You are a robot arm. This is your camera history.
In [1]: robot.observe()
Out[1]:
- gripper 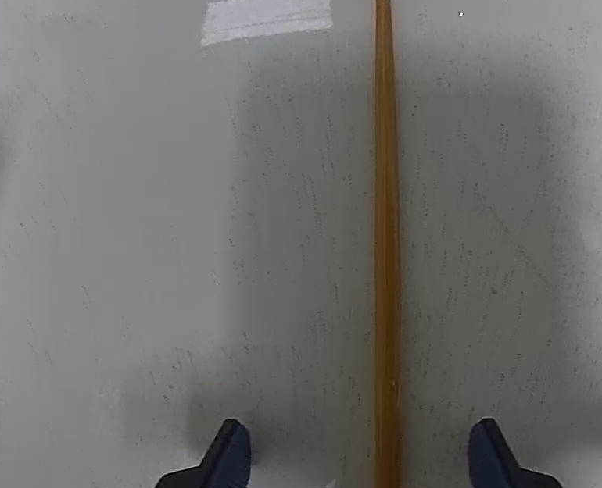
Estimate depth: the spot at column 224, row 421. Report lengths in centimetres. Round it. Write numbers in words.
eleven centimetres

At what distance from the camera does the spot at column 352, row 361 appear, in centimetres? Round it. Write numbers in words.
twelve centimetres

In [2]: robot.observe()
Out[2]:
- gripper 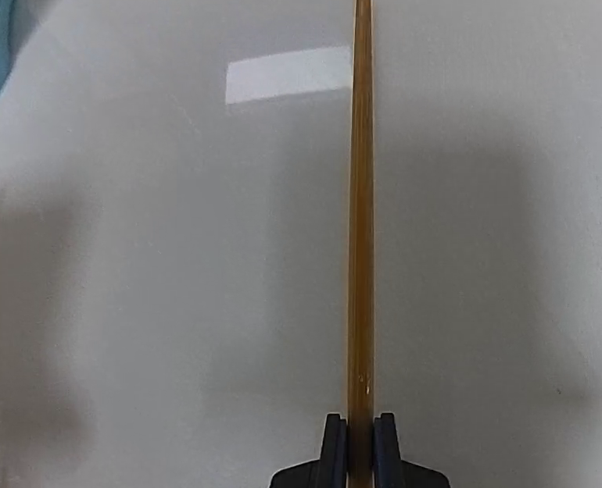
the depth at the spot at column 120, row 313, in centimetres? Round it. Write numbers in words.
eighteen centimetres

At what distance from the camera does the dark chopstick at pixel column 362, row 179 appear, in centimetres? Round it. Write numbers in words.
eighteen centimetres

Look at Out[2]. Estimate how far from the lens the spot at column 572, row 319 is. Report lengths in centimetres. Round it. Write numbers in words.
fifteen centimetres

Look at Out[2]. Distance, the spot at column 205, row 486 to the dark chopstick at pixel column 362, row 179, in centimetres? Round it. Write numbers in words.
thirteen centimetres

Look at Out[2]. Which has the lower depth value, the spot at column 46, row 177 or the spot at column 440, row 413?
the spot at column 440, row 413

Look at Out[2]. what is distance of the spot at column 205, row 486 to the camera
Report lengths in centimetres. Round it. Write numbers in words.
sixteen centimetres

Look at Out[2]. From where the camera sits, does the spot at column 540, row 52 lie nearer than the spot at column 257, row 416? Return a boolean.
false

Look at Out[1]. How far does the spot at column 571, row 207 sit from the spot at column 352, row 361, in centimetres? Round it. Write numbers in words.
eight centimetres

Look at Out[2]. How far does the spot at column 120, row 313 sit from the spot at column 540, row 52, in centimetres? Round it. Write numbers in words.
twenty-two centimetres

